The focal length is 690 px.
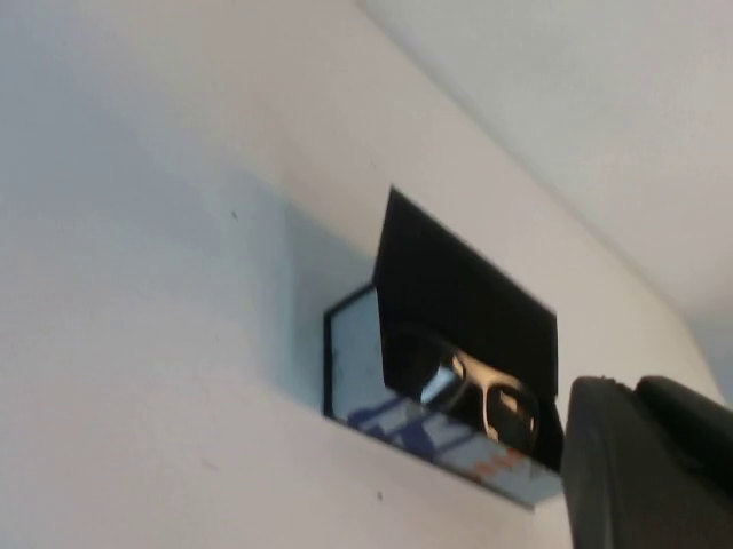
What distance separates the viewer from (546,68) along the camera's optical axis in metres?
0.733

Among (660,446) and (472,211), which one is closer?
(660,446)

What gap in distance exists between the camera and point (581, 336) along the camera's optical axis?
655mm

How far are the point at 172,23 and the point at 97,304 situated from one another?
24.6cm

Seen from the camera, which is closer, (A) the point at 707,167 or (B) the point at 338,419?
(B) the point at 338,419

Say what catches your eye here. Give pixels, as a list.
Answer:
- case [470, 287]

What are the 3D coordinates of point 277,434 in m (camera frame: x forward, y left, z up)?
(0.317, 0.039, -0.069)

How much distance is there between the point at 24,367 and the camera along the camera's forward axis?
249mm

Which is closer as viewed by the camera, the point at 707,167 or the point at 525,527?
the point at 525,527

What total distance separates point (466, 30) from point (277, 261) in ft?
1.413

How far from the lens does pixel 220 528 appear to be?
26.9cm

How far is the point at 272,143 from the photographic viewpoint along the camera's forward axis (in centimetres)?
45.8

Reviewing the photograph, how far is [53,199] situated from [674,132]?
69.0 centimetres

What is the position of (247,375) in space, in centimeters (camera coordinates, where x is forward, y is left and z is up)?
(32.3, 5.3, -4.3)

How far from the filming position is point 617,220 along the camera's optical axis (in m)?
0.870

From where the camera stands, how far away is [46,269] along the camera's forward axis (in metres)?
0.279

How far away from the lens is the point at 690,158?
80.0 centimetres

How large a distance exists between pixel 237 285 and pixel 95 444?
0.121 metres
